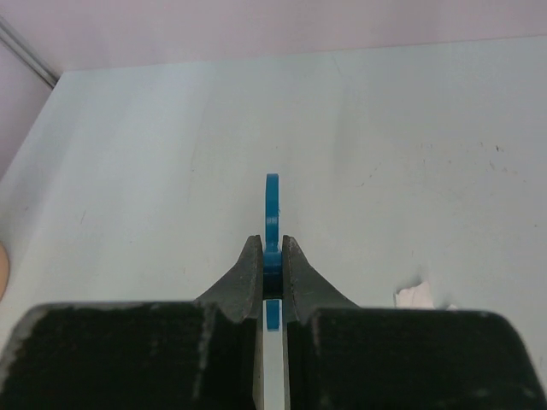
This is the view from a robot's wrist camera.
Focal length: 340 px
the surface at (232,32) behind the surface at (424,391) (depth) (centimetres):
63.6
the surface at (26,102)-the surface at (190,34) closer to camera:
surface at (190,34)
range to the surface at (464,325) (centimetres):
3.4
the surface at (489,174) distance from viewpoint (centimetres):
48.0
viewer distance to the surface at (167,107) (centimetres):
69.6
